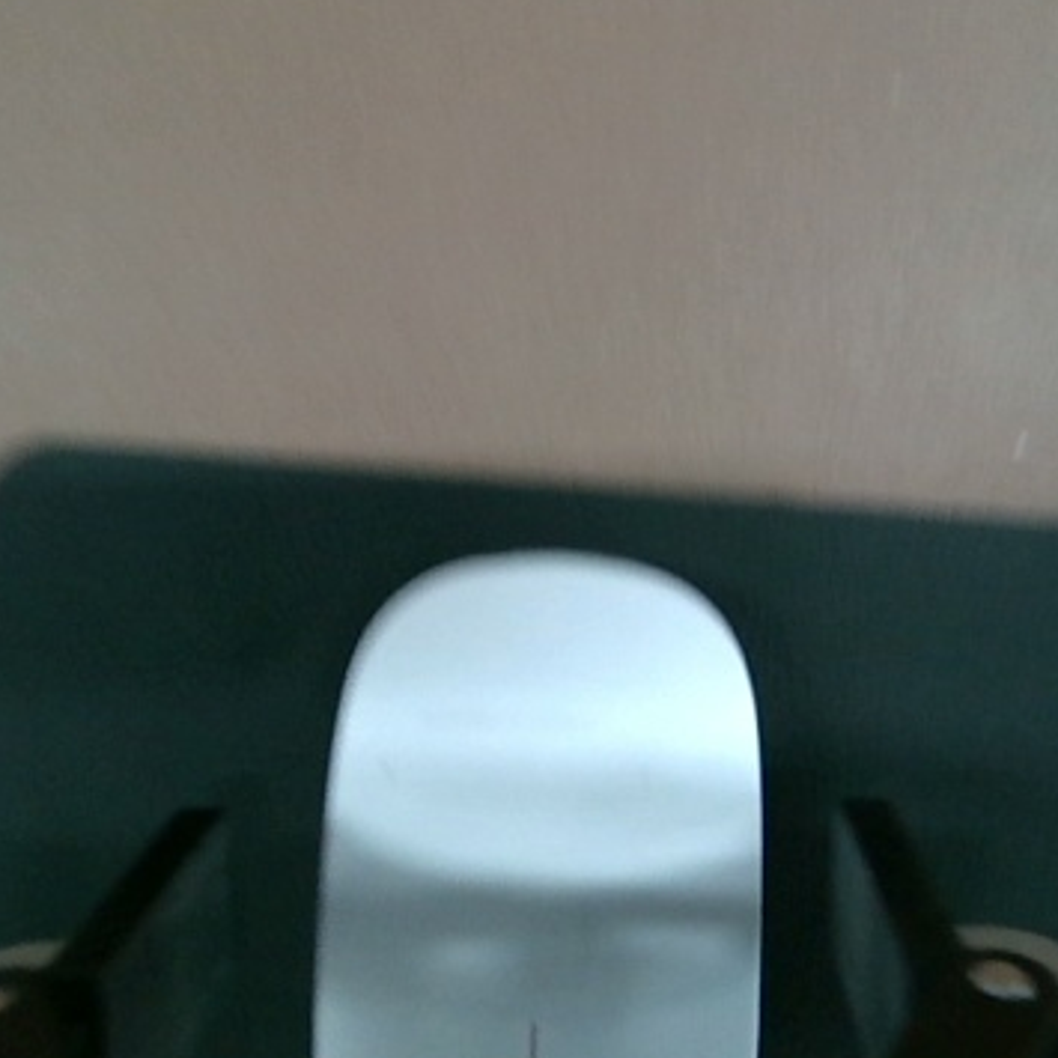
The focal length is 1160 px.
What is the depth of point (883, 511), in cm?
17.0
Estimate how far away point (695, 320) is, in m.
0.170
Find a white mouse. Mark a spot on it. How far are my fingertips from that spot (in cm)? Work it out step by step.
Where the fingertips would meet: pixel (538, 837), depth ≈ 16.4 cm
White mouse: pixel (537, 686), depth ≈ 15.9 cm
Forward = object depth − fingertip depth = 15.9 − 16.4 = -0.5 cm
Right of the fingertips ≈ 0.0 cm
Down from the fingertips ≈ -2.3 cm
Distance = √(forward² + right² + down²) = √((-0.5)² + 0.0² + (-2.3)²) = 2.4 cm
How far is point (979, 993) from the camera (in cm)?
10.5
